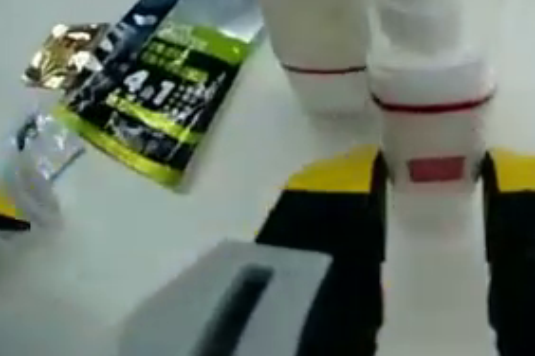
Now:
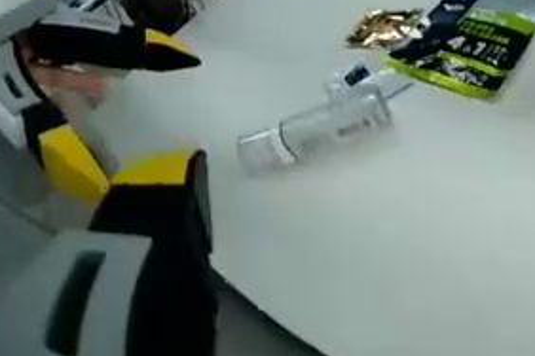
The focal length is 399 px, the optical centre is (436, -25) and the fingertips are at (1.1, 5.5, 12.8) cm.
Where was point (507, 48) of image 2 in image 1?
[203, 90]
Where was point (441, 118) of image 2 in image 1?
[114, 213]
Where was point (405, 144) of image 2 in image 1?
[72, 256]
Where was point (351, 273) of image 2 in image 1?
out of view
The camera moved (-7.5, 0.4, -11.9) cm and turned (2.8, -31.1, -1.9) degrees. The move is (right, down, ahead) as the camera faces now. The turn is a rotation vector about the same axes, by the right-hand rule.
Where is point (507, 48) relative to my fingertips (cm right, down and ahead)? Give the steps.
In image 1: (203, 90)
Lens distortion: too large to triangulate
Depth ≈ 32.3 cm
Right of the camera ≈ 5.9 cm
Down from the camera ≈ 6.1 cm
Offset = (right, down, depth) - fingertips = (5.9, 6.1, 32.3) - (1.1, 5.5, 12.8) = (4.8, 0.6, 19.5) cm
Would closing now pinch that exact spot? no
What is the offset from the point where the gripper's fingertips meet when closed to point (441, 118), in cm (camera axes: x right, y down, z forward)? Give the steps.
In image 1: (114, 213)
Lens distortion: too large to triangulate
Depth ≈ 28.0 cm
Right of the camera ≈ 0.3 cm
Down from the camera ≈ 10.6 cm
Offset = (right, down, depth) - fingertips = (0.3, 10.6, 28.0) - (1.1, 5.5, 12.8) = (-0.8, 5.1, 15.2) cm
Would closing now pinch that exact spot? no
